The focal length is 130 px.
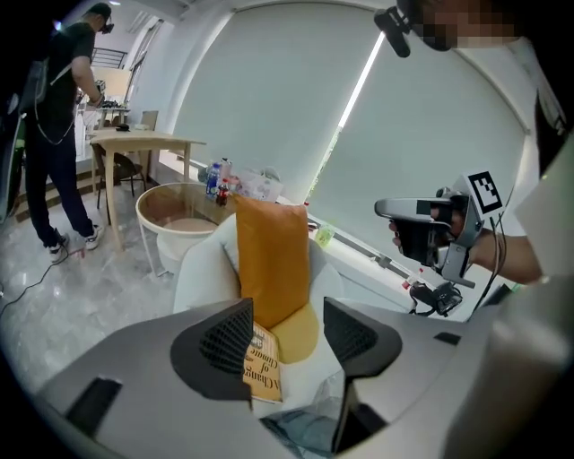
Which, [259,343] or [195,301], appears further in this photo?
[259,343]

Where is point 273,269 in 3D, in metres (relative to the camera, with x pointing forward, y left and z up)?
(0.450, 0.053, -0.133)

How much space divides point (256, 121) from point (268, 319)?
1297 millimetres

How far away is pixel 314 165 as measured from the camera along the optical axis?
91.3 cm

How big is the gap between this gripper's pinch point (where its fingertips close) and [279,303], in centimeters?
44.5

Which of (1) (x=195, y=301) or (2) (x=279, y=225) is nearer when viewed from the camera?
(1) (x=195, y=301)

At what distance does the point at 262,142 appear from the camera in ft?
3.114

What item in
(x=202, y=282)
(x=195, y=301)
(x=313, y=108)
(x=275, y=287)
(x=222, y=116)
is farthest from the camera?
(x=222, y=116)

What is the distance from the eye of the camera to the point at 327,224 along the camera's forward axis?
0.883 meters

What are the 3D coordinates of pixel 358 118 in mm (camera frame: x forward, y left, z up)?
(680, -456, 733)

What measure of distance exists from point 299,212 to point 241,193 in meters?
0.644

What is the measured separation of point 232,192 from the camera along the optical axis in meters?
1.019

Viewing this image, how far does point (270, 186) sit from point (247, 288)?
0.811 metres

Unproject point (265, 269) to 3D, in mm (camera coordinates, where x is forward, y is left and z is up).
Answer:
(426, 77, -127)

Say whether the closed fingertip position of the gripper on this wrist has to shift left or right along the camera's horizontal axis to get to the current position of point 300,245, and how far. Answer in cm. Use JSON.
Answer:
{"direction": "right", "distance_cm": 3.9}

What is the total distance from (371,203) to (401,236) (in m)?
0.808

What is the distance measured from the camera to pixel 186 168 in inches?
35.11

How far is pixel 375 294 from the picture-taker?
840 mm

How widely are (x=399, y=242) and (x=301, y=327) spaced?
558mm

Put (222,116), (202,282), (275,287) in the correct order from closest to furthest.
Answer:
1. (202,282)
2. (275,287)
3. (222,116)

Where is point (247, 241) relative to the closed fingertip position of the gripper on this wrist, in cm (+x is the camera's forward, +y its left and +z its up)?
(30.0, 13.4, 1.8)

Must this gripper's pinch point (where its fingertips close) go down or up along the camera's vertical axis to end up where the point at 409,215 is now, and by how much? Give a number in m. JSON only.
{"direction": "up", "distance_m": 0.073}

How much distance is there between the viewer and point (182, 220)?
84.4 cm

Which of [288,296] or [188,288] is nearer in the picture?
[188,288]

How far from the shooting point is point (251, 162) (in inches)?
41.09

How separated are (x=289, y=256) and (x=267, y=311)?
0.219m

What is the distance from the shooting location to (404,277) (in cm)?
95.9
